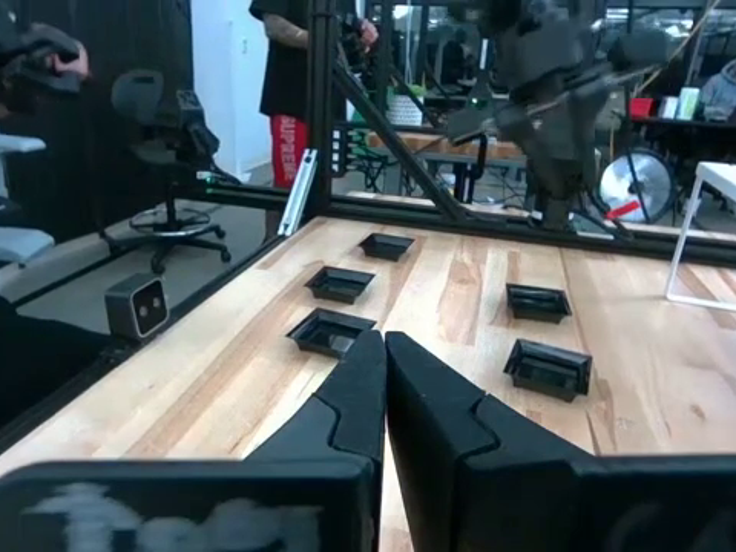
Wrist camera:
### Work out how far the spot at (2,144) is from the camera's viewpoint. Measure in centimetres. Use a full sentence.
In this image, the depth of the spot at (2,144) is roughly 168.5 cm.

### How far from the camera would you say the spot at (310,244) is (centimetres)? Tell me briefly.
The depth of the spot at (310,244) is 70.2 cm.

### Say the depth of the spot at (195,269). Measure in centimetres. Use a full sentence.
The estimated depth of the spot at (195,269) from the camera is 307.3 cm.

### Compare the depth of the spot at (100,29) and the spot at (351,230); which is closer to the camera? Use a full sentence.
Between the spot at (100,29) and the spot at (351,230), the one that comes first in depth is the spot at (351,230).

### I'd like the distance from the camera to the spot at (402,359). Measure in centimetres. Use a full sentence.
From where the picture was taken, the spot at (402,359) is about 9.0 cm away.

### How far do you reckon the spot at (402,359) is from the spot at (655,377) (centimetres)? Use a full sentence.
The distance of the spot at (402,359) from the spot at (655,377) is about 42.0 cm.

